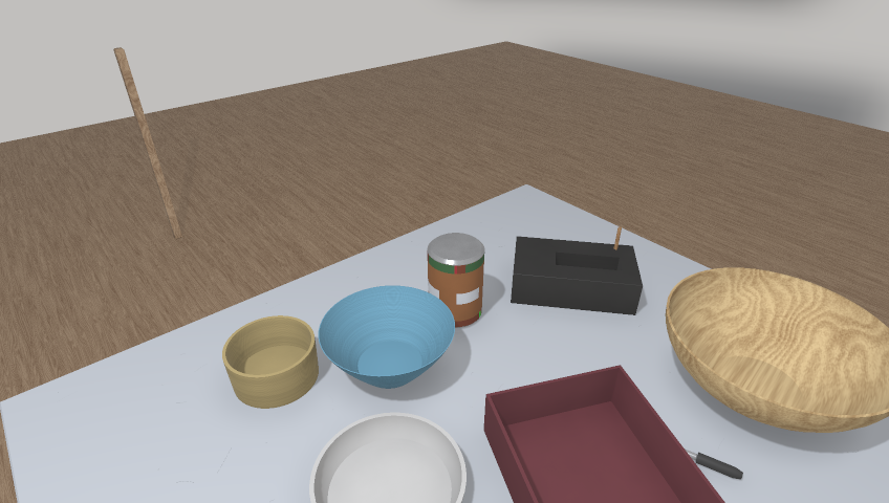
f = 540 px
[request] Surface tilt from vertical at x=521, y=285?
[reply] 0°
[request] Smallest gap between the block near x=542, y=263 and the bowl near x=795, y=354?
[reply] 6 centimeters
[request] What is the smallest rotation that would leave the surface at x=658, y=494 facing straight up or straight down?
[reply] 0°
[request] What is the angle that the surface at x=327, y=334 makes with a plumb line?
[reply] 29°
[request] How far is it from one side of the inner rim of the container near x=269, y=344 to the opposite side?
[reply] 10 centimeters
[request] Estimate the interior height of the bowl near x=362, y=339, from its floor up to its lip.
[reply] 6 centimeters
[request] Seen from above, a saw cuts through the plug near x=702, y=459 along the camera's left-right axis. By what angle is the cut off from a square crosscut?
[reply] 60°
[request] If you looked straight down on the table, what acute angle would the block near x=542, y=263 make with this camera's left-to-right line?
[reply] 9°
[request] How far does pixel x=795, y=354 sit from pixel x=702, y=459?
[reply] 22 centimeters
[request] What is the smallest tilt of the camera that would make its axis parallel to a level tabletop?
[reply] 33°
